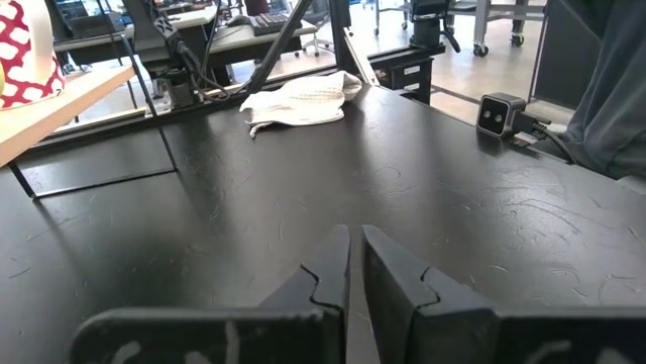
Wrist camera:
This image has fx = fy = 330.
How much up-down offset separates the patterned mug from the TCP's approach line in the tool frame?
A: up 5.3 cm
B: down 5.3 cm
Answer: A
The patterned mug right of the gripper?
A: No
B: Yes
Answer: A
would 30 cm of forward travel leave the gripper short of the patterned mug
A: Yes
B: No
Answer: B
